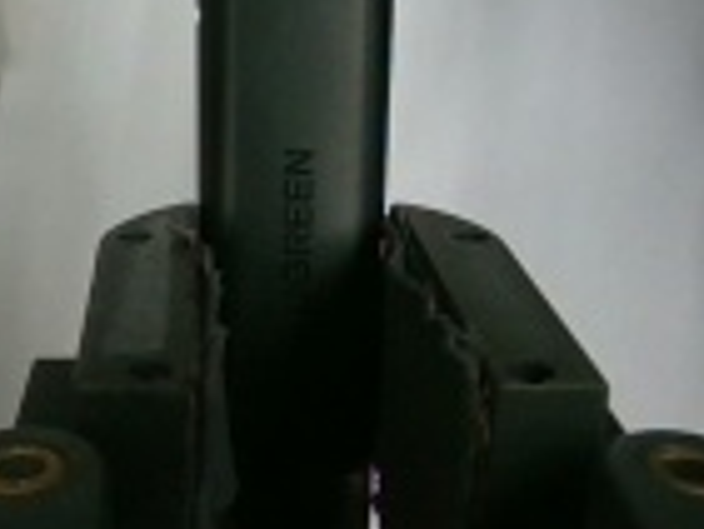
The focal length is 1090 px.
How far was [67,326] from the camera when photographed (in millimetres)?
233

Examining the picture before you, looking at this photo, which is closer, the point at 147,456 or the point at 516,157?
the point at 147,456

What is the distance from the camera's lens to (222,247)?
91mm

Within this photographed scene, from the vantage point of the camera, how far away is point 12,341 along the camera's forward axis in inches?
9.08

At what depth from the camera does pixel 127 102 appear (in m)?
0.243

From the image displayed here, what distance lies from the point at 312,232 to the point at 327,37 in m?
0.016

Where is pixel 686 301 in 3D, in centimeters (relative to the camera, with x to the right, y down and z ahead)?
(7.3, 0.8, 25.6)

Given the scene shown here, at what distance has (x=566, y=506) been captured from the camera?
7.4 centimetres

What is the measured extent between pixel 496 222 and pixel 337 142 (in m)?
0.164

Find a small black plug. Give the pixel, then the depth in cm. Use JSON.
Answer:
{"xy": [292, 202], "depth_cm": 9.1}

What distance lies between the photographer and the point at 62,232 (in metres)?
0.236

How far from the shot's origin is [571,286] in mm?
253

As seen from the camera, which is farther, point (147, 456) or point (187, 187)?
point (187, 187)

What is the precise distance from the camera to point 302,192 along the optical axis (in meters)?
0.091

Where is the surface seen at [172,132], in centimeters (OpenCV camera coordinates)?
(-4.1, -3.0, 24.4)

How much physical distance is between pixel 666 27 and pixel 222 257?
0.659ft
